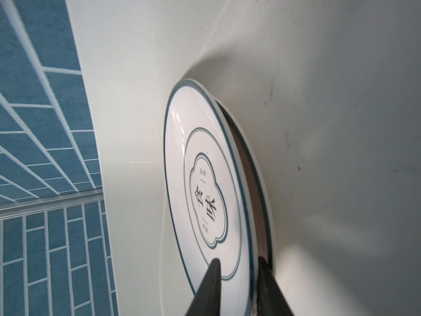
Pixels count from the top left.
Q: With 0.1 meters more along my pointing direction, would I still be short of the thin-rimmed plate at x=206, y=191? Answer yes or no.
A: no
Q: Lateral offset direction of the thin-rimmed plate at x=206, y=191 relative to the TCP: left or right?
A: Easy: left.
